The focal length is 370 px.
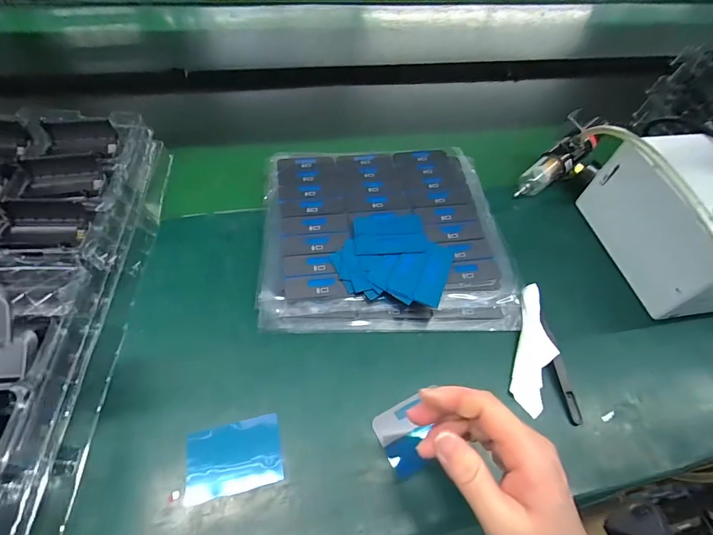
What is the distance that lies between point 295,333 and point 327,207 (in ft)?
0.496

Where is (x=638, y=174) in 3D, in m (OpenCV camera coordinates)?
(0.295, -0.098, 0.391)

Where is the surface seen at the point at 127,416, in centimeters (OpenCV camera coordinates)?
(-18.8, 12.2, 30.7)

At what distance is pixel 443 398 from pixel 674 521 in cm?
62.3

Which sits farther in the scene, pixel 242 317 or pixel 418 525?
pixel 242 317

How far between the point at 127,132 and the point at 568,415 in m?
0.533

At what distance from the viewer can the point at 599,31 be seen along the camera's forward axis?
50.39 inches

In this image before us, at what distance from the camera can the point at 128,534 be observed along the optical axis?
0.264 metres

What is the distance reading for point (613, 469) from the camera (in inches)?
12.21

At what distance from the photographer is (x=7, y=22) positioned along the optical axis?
73.7 cm

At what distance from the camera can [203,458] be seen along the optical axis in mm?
293

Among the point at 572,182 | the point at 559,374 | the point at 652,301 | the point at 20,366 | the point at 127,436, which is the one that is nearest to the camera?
the point at 20,366

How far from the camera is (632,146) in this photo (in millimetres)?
397

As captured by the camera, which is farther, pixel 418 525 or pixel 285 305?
pixel 285 305

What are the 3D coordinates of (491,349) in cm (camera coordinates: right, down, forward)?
(13.0, 7.9, 36.1)

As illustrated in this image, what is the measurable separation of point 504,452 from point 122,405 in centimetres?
29.5

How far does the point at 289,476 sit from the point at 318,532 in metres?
0.043

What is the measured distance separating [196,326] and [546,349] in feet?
1.090

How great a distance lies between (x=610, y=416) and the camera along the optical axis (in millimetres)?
338

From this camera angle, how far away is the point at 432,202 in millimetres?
443

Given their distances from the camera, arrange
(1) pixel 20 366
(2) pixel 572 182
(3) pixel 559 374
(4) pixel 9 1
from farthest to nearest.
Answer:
1. (4) pixel 9 1
2. (2) pixel 572 182
3. (3) pixel 559 374
4. (1) pixel 20 366

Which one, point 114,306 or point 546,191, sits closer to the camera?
point 114,306

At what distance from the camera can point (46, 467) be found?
262 millimetres
